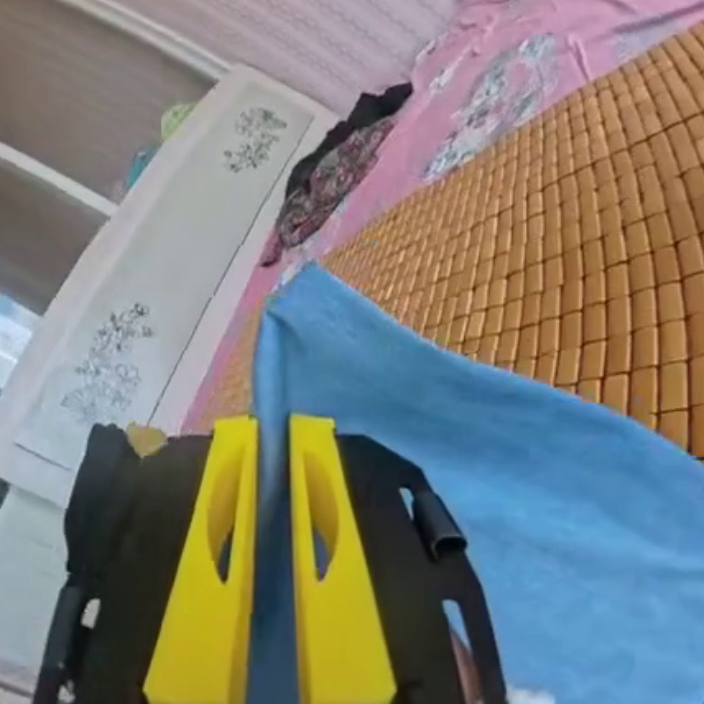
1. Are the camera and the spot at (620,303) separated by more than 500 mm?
Nope.
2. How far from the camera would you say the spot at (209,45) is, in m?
1.928
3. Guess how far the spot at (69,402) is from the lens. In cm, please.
124.9
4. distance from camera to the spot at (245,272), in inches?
66.4
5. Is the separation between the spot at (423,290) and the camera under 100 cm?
Yep.
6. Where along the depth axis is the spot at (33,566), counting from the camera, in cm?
118.6
